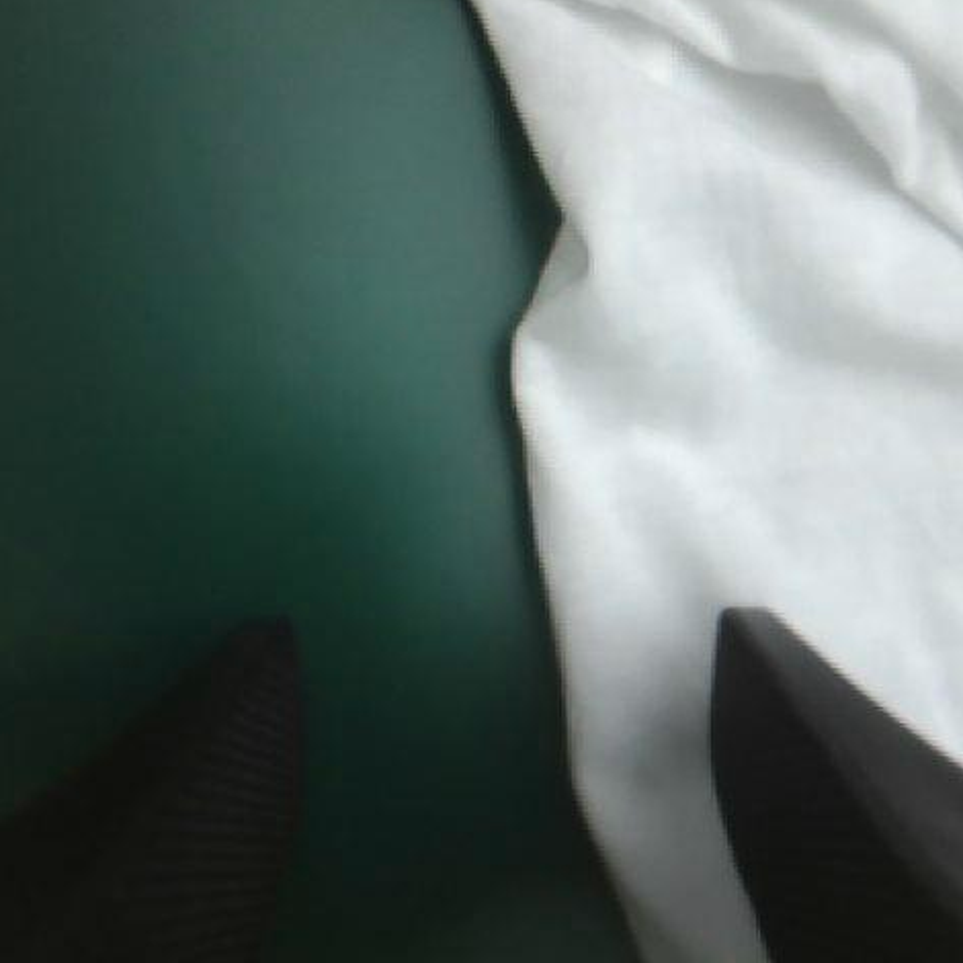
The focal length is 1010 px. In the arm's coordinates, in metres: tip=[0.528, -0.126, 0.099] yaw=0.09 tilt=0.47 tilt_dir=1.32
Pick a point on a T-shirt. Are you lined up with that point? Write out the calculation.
T-shirt: at (832, 388)
Where the gripper would land: (491, 666)
Error right in the picture ~ 0.049 m
Error up in the picture ~ 0.037 m
Picture right, in the arm's axes = (cos(yaw), sin(yaw)) = (cos(0.09), sin(0.09)) = (0.996, 0.090)
Picture up, in the arm's axes = (-sin(yaw), cos(yaw)) = (-0.090, 0.996)
Move = error right * picture right + error up * picture up = 0.049 * (0.996, 0.090) + 0.037 * (-0.090, 0.996) = (0.045, 0.041) m
New position = tip + move = (0.528, -0.126) + (0.045, 0.041) = (0.573, -0.085) m
Length of the move = sqrt(0.045**2 + 0.041**2) = 0.061 m
Lined up (within 0.02 m)? 0.061 >= 0.02, so no
